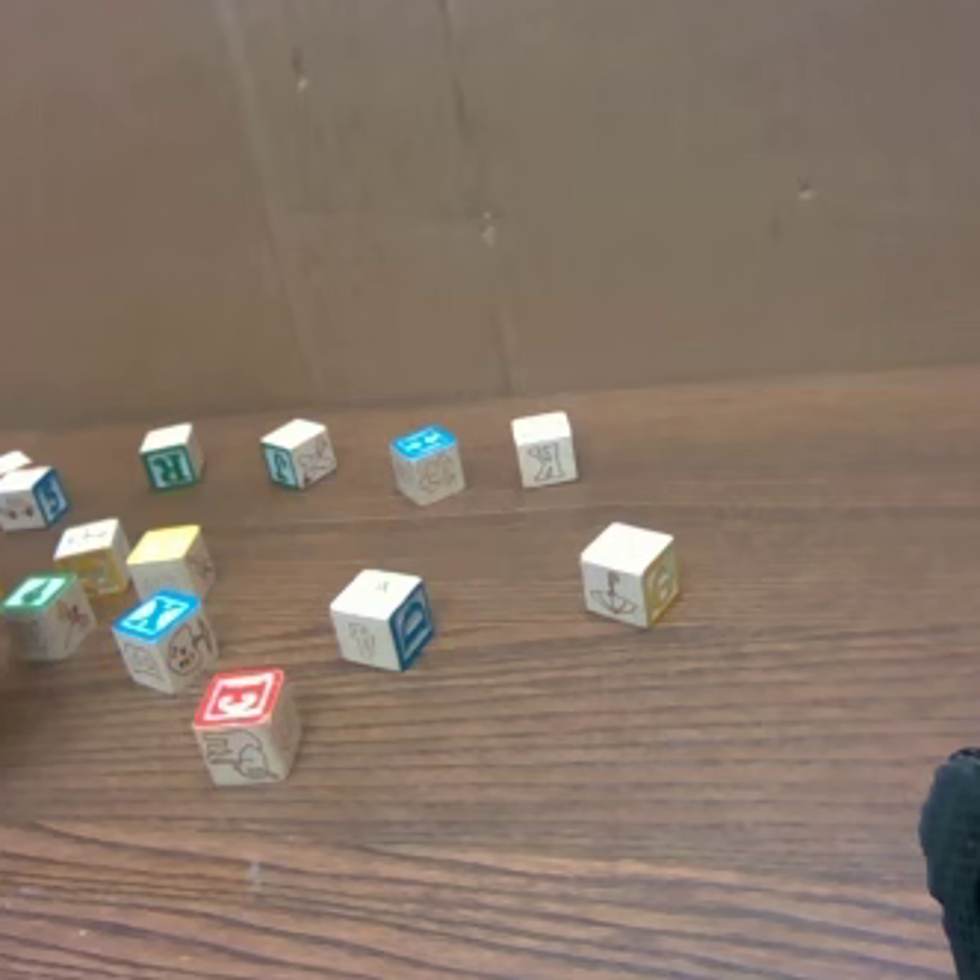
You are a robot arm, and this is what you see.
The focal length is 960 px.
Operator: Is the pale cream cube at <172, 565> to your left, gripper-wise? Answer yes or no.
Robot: yes
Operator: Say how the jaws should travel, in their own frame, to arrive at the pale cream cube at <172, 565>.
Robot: 14.8 cm to the left, 17.8 cm down, 33.1 cm forward
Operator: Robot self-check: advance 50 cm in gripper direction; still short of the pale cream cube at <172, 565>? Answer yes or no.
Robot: no
